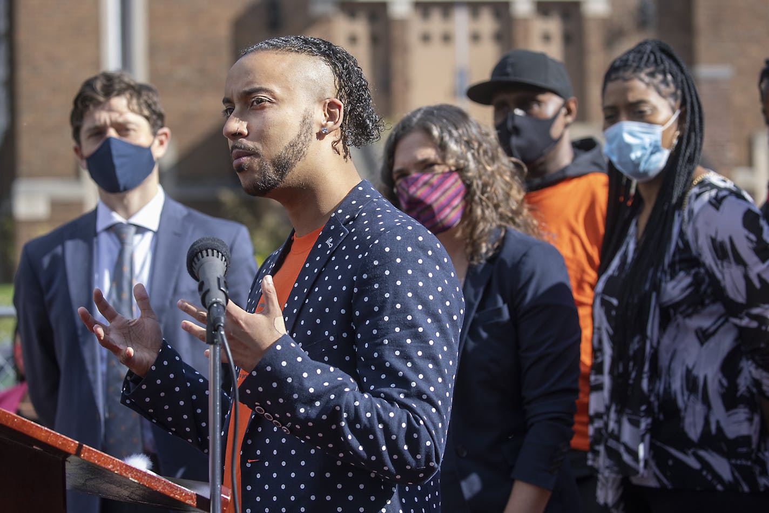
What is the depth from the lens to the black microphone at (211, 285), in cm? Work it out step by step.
Edge pixels: (214, 237), (209, 334)
Physical size across the line of sight: about 20.7 cm
Size in the image = sqrt((214 - 209)^2 + (334 - 237)^2) = 97 px
Focal length: about 920 px
Depth = focal length * physical size / size in the image = 920 * 20.7 / 97 = 196.3 cm
